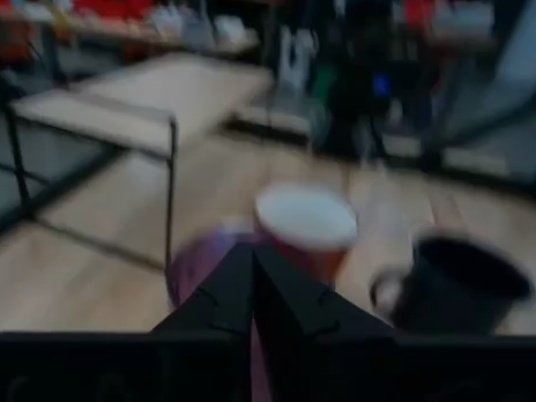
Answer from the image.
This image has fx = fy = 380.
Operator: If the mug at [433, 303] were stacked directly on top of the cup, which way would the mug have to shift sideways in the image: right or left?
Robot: left
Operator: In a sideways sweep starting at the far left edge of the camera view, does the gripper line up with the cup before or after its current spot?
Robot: after
